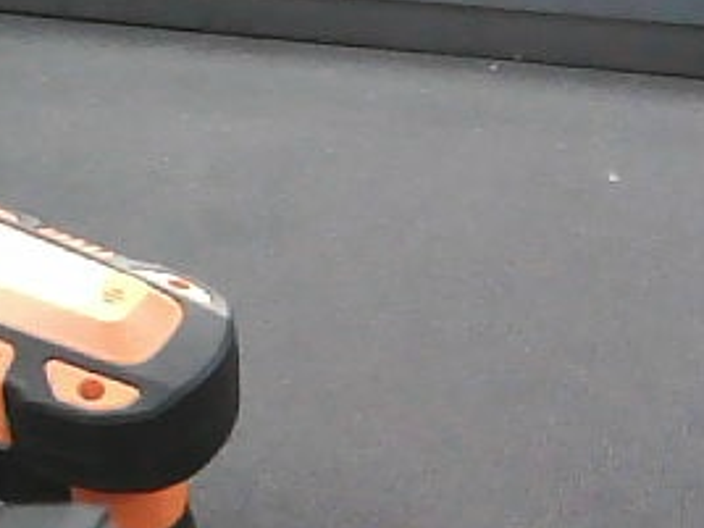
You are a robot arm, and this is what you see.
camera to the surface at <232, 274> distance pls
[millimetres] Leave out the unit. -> 688
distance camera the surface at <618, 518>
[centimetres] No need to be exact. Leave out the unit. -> 50
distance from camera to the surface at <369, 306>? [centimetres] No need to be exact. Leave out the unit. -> 65
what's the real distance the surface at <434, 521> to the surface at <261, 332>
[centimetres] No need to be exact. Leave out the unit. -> 16
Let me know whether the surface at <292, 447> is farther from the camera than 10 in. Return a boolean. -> True
